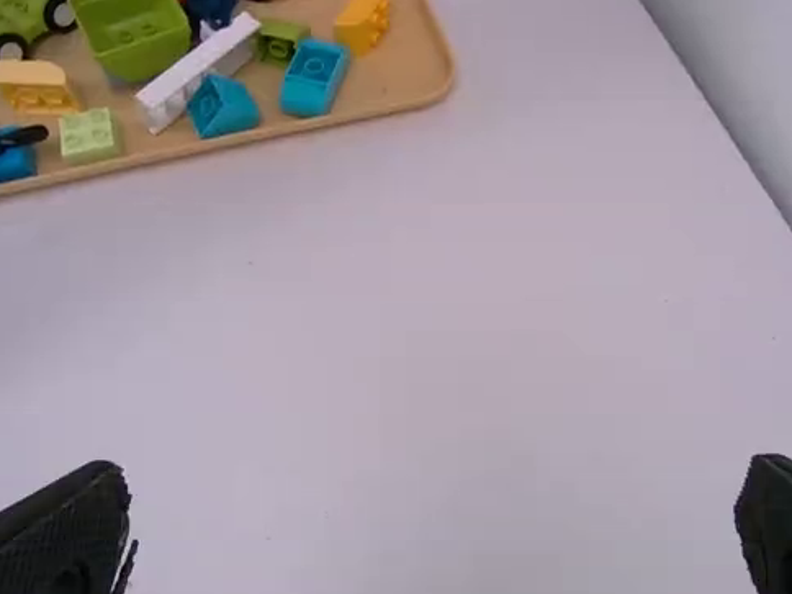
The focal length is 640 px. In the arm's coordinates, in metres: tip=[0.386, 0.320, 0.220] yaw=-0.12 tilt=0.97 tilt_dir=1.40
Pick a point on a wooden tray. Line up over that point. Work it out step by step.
Wooden tray: pixel (408, 72)
Spot straight below the gripper: (406, 586)
Gap right in the image: about -0.003 m
Gap up in the image: about 0.337 m
Image right, in the arm's axes = (cos(yaw), sin(yaw)) = (cos(-0.12), sin(-0.12)) = (0.993, -0.120)
Image up, in the arm's axes = (-sin(yaw), cos(yaw)) = (0.120, 0.993)
Move = gap right * image right + gap up * image up = -0.003 * (0.993, -0.120) + 0.337 * (0.120, 0.993) = (0.037, 0.335) m
Target = tip + move = (0.386, 0.320) + (0.037, 0.335) = (0.423, 0.655) m
Length of the move = sqrt(0.037^2 + 0.335^2) = 0.337 m
Already lined up (within 0.02 m)? 0.337 >= 0.02, so no
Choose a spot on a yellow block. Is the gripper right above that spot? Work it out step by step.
Yellow block: pixel (360, 27)
Spot straight below the gripper: (406, 586)
Gap right in the image: about -0.038 m
Gap up in the image: about 0.352 m
Image right, in the arm's axes = (cos(yaw), sin(yaw)) = (cos(-0.12), sin(-0.12)) = (0.993, -0.120)
Image up, in the arm's axes = (-sin(yaw), cos(yaw)) = (0.120, 0.993)
Move = gap right * image right + gap up * image up = -0.038 * (0.993, -0.120) + 0.352 * (0.120, 0.993) = (0.005, 0.354) m
Target = tip + move = (0.386, 0.320) + (0.005, 0.354) = (0.391, 0.674) m
Length of the move = sqrt(0.005^2 + 0.354^2) = 0.354 m
Lined up (within 0.02 m)? 0.354 >= 0.02, so no
